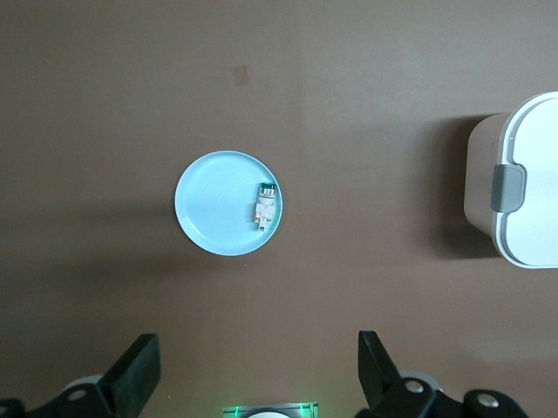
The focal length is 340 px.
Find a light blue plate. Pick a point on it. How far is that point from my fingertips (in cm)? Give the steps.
Where the fingertips would meet: pixel (260, 340), depth ≈ 16.4 cm
Light blue plate: pixel (218, 189), depth ≈ 59.1 cm
Forward = object depth - fingertip depth = 59.1 - 16.4 = 42.7 cm
Right of the fingertips ≈ -10.1 cm
Down from the fingertips ≈ -10.3 cm
Straight-line distance = sqrt(forward^2 + right^2 + down^2) = sqrt(42.7^2 + (-10.1)^2 + (-10.3)^2) = 45.1 cm
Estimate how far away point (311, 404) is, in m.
0.698
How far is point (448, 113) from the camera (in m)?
0.572
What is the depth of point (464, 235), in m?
0.619
